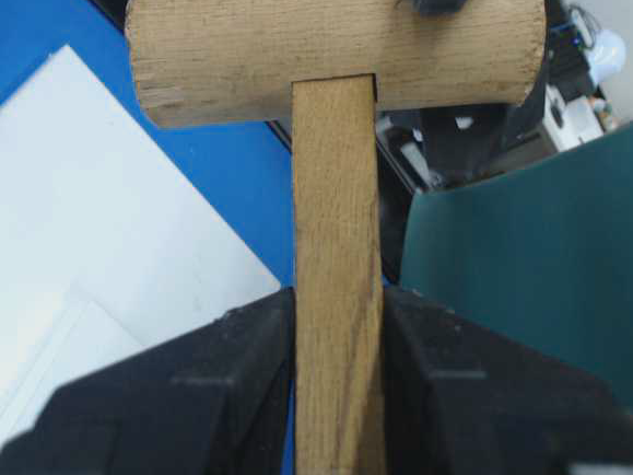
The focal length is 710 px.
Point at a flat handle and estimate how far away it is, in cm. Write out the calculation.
Location: (337, 190)
Edge pixels: (297, 288), (382, 286)
Apparent span = √((382 − 297)² + (288 − 286)²) = 85 px
Real span ≈ 1.7 cm
Depth = focal length × real span ÷ apparent span = 710 × 1.7 ÷ 85 = 14.2 cm
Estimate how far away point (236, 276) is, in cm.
49.4
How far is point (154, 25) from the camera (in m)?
0.153
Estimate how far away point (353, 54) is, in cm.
15.4
